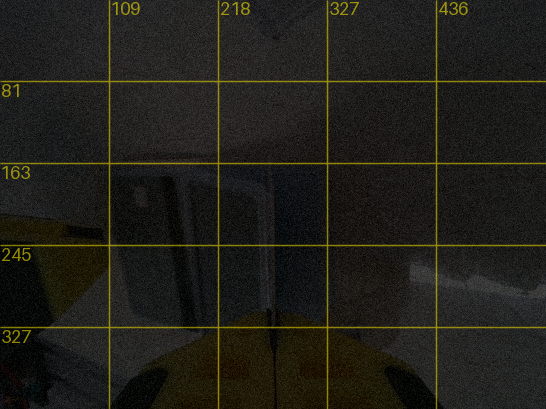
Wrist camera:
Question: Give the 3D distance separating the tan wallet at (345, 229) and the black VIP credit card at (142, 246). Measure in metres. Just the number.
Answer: 0.114

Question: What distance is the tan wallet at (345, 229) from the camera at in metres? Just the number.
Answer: 0.132

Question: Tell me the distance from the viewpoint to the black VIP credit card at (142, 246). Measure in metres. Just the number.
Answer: 0.185

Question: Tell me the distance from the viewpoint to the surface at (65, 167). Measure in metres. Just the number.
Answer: 0.221

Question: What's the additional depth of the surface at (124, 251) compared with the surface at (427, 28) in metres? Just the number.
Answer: 0.092

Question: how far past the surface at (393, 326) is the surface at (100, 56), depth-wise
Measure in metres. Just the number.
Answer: 0.054

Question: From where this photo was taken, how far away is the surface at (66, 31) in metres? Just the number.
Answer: 0.186

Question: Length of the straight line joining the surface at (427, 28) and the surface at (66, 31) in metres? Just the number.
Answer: 0.188

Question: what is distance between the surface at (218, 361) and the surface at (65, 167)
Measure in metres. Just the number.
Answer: 0.204

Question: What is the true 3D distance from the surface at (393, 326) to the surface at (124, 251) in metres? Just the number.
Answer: 0.150

